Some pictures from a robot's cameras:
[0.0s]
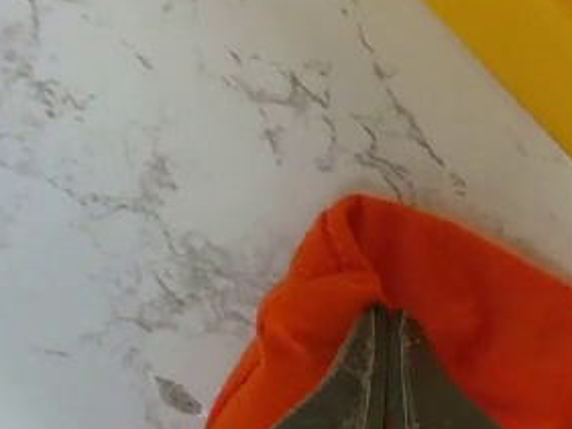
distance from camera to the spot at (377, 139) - 6.5 inches
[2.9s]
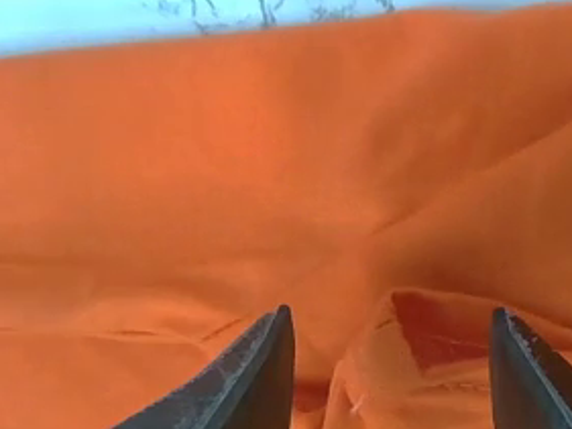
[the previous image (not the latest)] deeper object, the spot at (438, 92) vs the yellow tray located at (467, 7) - the spot at (438, 92)
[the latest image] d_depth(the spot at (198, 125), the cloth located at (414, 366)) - 1.7 inches
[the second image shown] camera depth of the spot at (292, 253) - 7.3 inches
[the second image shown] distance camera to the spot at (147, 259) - 8.2 inches
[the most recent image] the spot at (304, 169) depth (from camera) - 7.3 inches
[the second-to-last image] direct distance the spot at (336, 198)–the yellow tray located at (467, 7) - 2.9 inches
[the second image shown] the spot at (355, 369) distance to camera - 6.4 inches
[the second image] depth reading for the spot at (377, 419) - 6.5 inches
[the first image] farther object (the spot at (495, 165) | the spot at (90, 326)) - the spot at (90, 326)
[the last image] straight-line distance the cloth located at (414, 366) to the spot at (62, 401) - 4.7 inches
